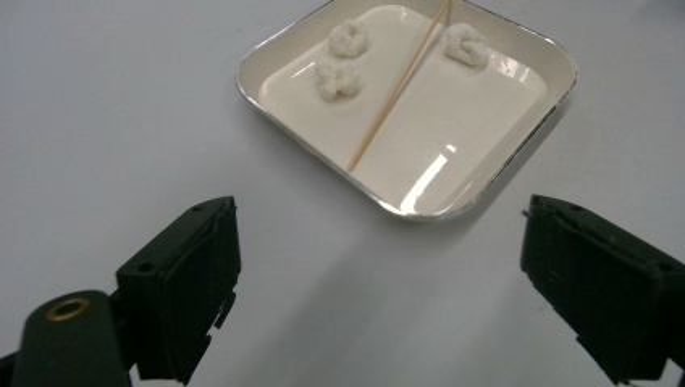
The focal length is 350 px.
nearer the camera, the thin skewer at 396,89 or the tray at 519,145	The tray
the point at 115,23 depth estimate	25.2 centimeters
the point at 658,134 observed depth	19.0 centimeters
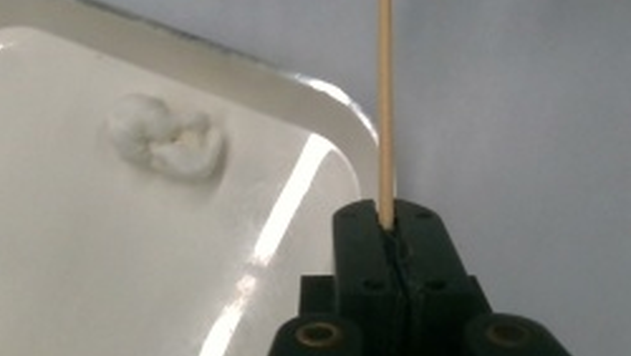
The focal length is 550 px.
the point at 59,82 depth estimate	16.6 centimeters
the point at 172,268 observed depth	15.0 centimeters
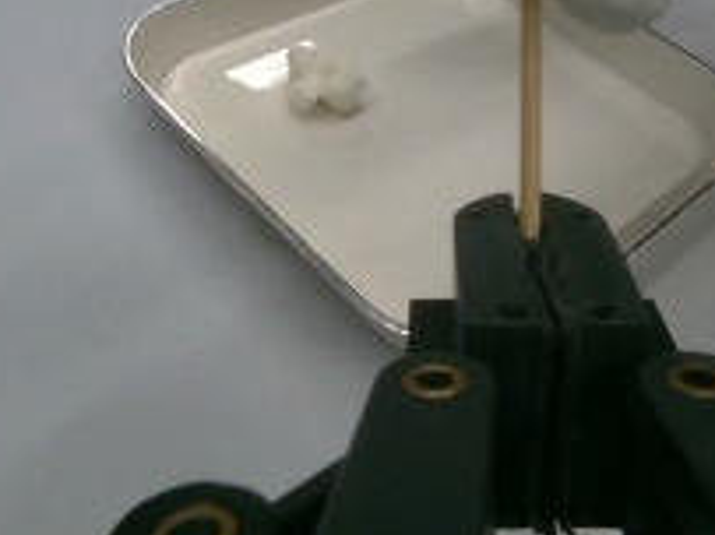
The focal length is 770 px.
the point at 663,353 depth estimate	7.3 centimeters
the point at 607,121 observed depth	23.9 centimeters
